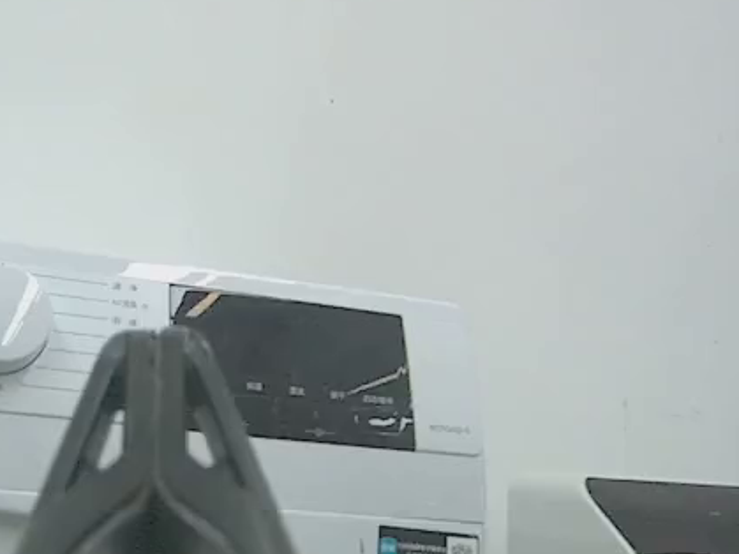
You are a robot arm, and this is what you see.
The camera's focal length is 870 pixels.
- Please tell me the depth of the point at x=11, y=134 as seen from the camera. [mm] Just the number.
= 835
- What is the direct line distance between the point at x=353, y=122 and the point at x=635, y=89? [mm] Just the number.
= 379
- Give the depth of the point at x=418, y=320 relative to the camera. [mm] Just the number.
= 554
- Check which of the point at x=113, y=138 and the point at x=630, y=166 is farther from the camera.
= point at x=630, y=166
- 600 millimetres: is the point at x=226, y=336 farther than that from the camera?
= No
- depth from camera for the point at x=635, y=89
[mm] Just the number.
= 1153
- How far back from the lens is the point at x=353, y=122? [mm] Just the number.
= 992
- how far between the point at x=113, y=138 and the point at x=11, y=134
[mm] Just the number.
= 107
